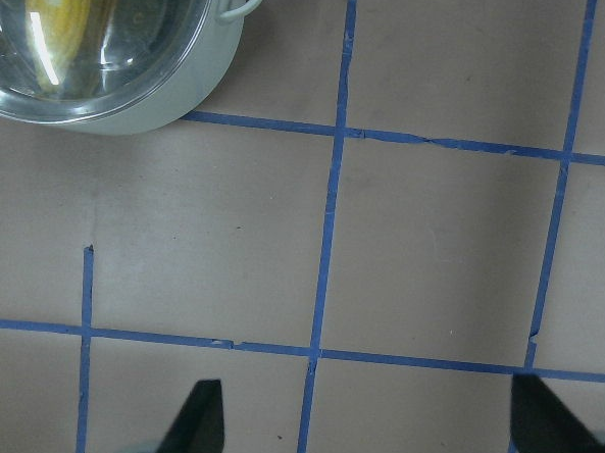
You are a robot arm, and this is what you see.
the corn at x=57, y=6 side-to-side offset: left 8.6 inches
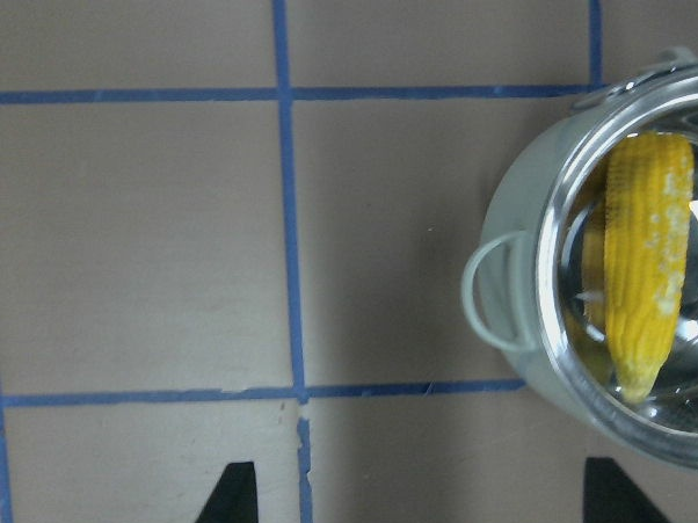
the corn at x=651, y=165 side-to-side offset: right 6.4 inches
